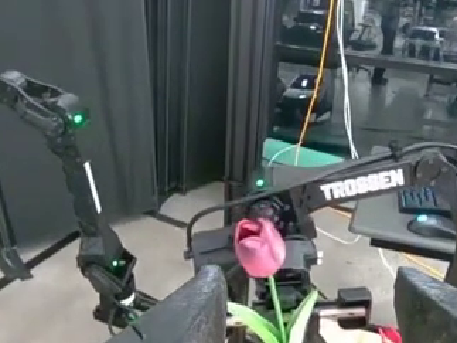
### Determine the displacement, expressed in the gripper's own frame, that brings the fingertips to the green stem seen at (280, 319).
Left by 6 millimeters, down by 201 millimeters, forward by 275 millimeters

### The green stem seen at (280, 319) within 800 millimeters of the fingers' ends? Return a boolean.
True

